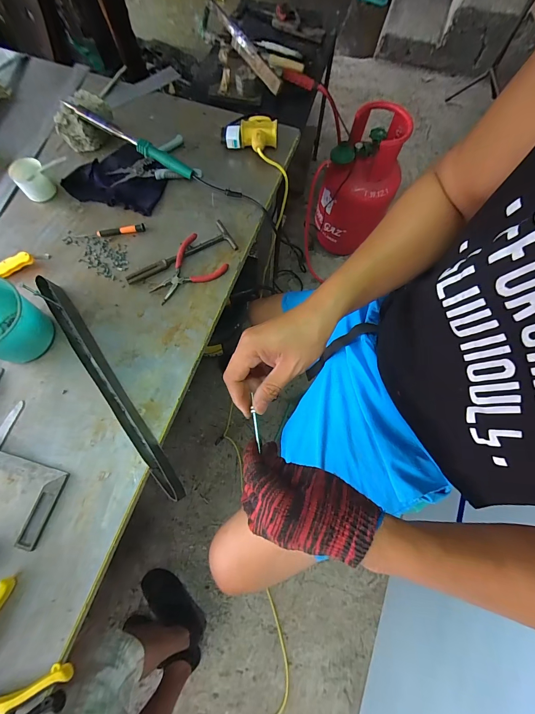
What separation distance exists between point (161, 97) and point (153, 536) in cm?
133.8

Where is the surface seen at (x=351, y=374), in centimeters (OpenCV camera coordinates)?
(13.8, 2.9, 50.4)

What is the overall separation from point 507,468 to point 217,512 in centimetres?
110.3

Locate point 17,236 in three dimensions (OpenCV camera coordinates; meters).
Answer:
(-0.514, -0.248, 0.636)

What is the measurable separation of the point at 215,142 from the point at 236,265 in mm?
341

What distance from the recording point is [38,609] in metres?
0.443

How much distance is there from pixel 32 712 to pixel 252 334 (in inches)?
22.72

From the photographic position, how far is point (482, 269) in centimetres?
25.1

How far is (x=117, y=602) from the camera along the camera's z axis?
1.053 meters

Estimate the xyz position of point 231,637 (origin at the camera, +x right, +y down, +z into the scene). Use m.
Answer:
(-0.124, 0.952, 1.050)

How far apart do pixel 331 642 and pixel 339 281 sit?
1.276m

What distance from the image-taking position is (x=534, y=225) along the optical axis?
0.676 feet

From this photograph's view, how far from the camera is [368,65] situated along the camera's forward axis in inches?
82.72

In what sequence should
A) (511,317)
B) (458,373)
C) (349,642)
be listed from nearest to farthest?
1. (511,317)
2. (458,373)
3. (349,642)

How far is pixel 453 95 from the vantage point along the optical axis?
200.1cm

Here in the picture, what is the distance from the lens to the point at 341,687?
1005mm

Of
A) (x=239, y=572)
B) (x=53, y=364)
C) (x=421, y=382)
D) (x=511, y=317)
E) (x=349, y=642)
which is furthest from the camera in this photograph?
(x=349, y=642)

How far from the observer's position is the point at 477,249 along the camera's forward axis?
0.866ft

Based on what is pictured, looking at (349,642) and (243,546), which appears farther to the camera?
(349,642)

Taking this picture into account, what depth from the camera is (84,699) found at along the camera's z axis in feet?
1.803

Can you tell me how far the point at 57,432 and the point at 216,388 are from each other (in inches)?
31.74

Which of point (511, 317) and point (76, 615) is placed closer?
point (511, 317)

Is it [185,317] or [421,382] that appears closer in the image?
[421,382]
